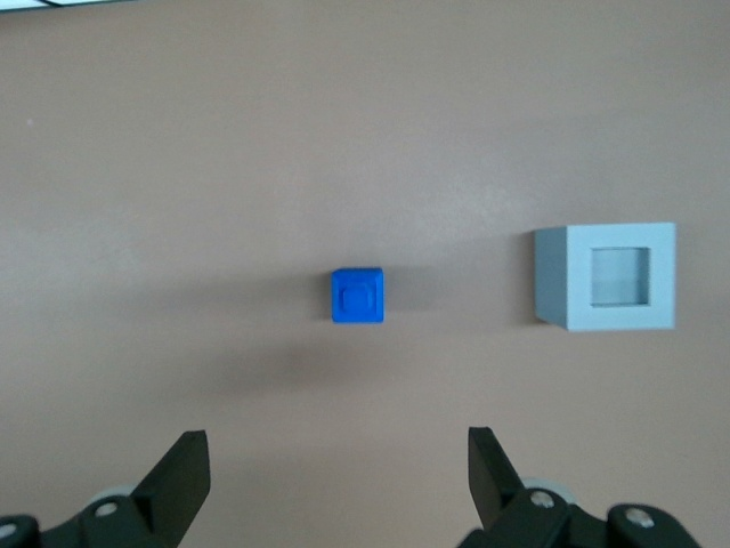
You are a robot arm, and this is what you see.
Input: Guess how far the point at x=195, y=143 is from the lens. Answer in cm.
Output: 45.1 centimeters.
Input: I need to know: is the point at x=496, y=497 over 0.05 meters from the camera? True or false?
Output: True.
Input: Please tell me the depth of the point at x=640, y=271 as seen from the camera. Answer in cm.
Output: 37.8 centimeters.
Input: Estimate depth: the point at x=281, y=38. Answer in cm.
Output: 44.2 centimeters.
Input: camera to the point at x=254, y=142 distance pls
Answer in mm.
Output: 449 millimeters.
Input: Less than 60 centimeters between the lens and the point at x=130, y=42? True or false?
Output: True.
